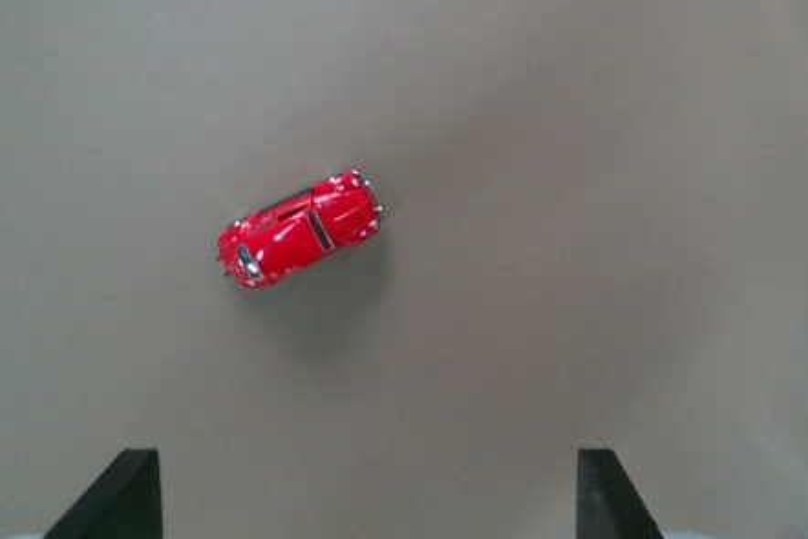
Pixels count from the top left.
### What's the span of the glossy car along its longest direction in millimetres? Roughly is fine.
Around 107 millimeters, longest side.

### need width of the glossy car
Give it in millimetres. Roughly is fine.
Just about 46 millimeters.

### please estimate depth for the glossy car
Give it in millimetres. Roughly is fine.
Estimated at 460 millimeters.

